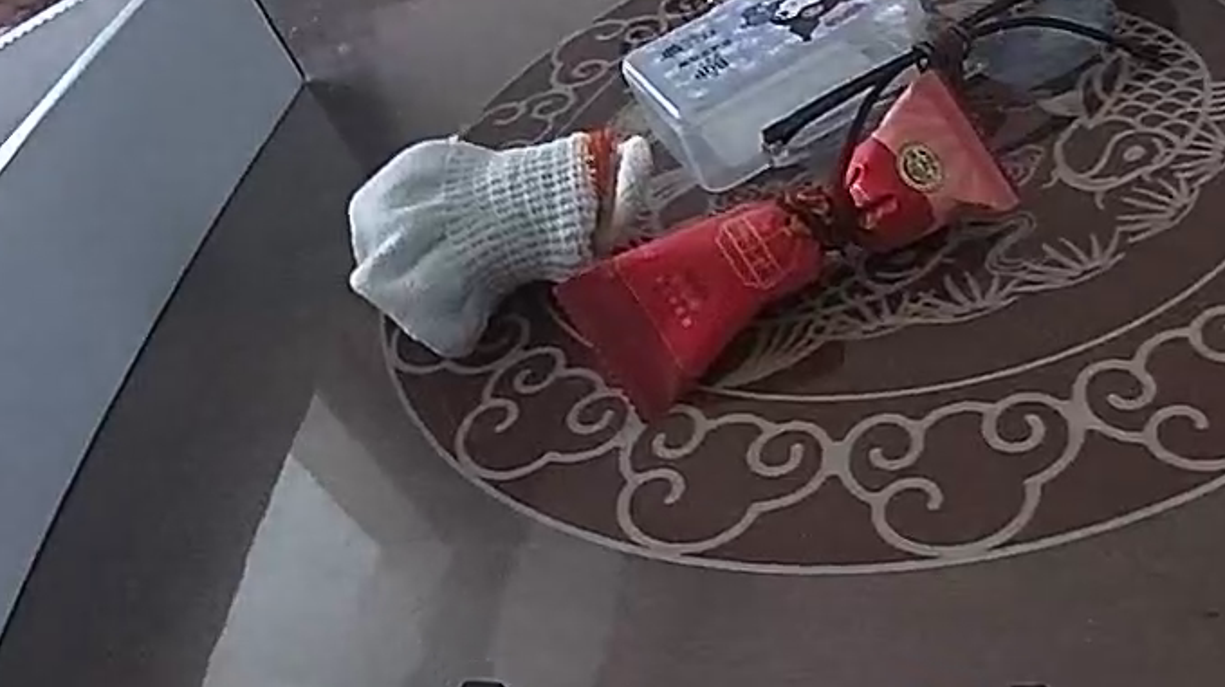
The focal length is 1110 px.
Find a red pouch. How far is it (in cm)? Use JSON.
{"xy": [659, 309], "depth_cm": 29.2}
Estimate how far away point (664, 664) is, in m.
0.247
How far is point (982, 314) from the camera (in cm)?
28.4
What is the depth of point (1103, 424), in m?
0.252
